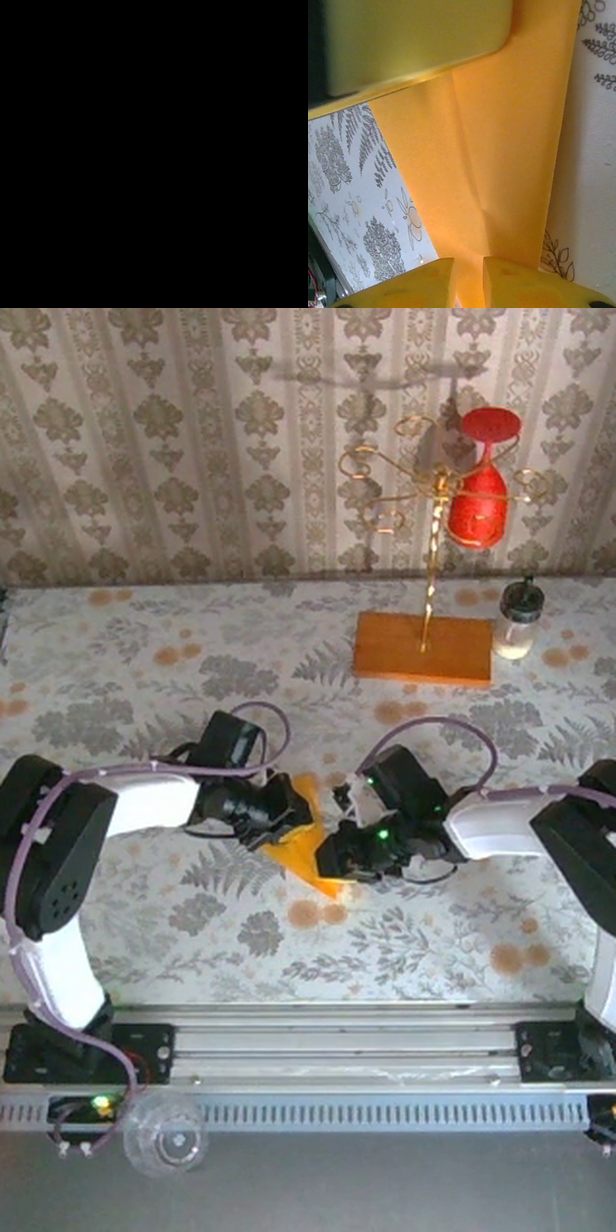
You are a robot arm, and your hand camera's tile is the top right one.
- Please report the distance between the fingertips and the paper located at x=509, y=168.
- 37 millimetres in a straight line.
